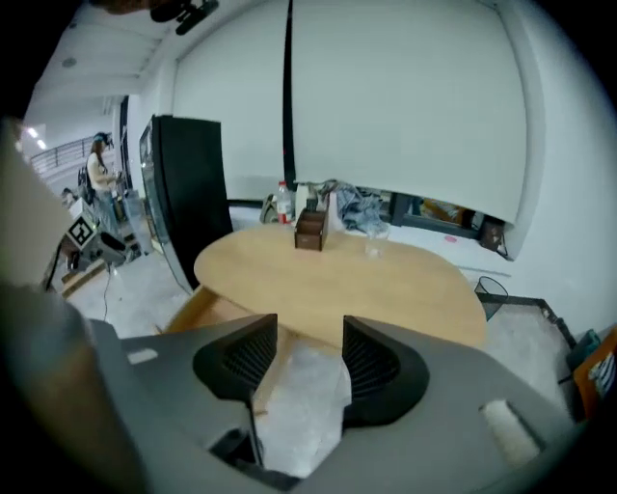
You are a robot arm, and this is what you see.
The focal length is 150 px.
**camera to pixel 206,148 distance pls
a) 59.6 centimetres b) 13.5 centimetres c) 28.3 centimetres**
a

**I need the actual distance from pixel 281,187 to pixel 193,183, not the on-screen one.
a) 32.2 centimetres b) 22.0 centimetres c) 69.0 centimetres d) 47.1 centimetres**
d

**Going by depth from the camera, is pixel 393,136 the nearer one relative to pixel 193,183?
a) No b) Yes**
a

